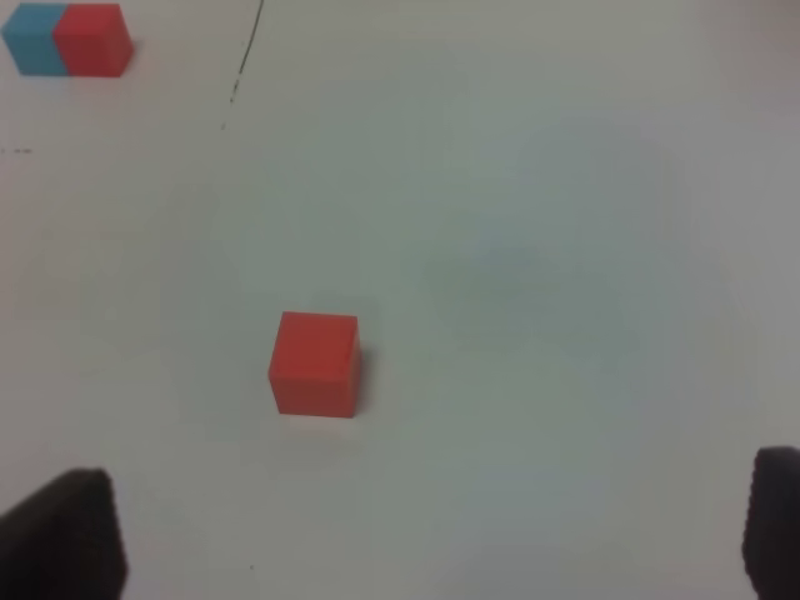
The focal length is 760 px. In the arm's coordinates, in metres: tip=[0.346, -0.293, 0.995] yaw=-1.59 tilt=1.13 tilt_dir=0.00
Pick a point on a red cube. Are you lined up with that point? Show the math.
Red cube: at (315, 363)
Going straight down, the gripper lands: below the picture
Error right in the picture ≈ -0.041 m
Error up in the picture ≈ 0.139 m
Picture right, in the arm's axes = (cos(yaw), sin(yaw)) = (cos(-1.59), sin(-1.59)) = (-0.019, -1.000)
Picture up, in the arm's axes = (-sin(yaw), cos(yaw)) = (1.000, -0.019)
Move = error right × picture right + error up × picture up = -0.041 × (-0.019, -1.000) + 0.139 × (1.000, -0.019) = (0.140, 0.038) m
New position = tip + move = (0.346, -0.293) + (0.140, 0.038) = (0.486, -0.255) m
Length of the move = √(0.140² + 0.038²) = 0.145 m
Lined up (within 0.02 m)? 0.145 ≥ 0.02, so no
